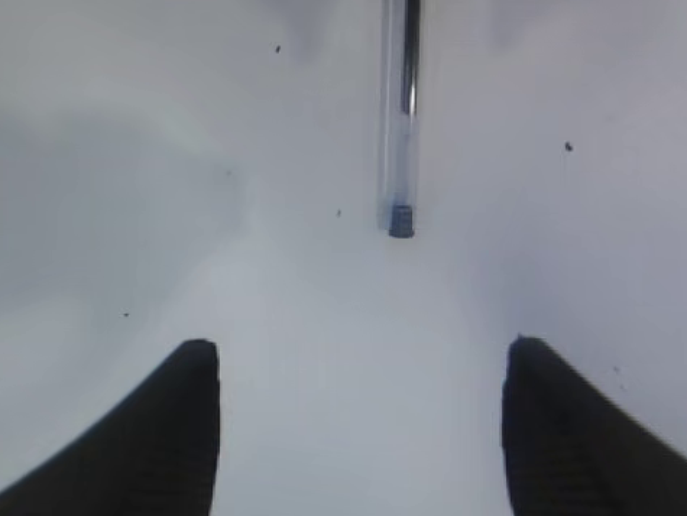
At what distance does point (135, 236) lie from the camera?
0.711 ft

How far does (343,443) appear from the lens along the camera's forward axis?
242mm

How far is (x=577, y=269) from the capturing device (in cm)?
22.8

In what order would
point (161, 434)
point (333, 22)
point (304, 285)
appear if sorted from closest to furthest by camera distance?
1. point (161, 434)
2. point (333, 22)
3. point (304, 285)

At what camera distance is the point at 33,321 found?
22.3cm

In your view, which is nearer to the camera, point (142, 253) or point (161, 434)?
point (161, 434)

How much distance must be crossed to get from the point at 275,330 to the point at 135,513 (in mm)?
147

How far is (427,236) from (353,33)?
0.066 meters

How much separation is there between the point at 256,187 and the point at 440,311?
0.071 meters

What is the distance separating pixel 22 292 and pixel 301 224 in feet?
0.286

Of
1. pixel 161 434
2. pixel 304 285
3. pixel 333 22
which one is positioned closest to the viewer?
pixel 161 434

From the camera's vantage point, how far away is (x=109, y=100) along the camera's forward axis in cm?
20.4

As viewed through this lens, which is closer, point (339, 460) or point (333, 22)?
point (333, 22)

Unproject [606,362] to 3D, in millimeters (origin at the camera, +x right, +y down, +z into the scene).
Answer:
(87, 34, 238)

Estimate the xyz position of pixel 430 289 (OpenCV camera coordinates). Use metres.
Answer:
(0.028, 0.010, 0.227)

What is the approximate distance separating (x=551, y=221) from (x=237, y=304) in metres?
0.102

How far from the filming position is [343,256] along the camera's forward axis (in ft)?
0.729

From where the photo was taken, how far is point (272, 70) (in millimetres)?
203

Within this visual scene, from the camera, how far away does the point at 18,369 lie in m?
0.228

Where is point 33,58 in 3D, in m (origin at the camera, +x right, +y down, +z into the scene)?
(-0.087, -0.056, 0.199)

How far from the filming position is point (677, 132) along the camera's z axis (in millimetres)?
216

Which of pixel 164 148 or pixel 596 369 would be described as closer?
pixel 164 148

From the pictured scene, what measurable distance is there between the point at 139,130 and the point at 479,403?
0.457 ft
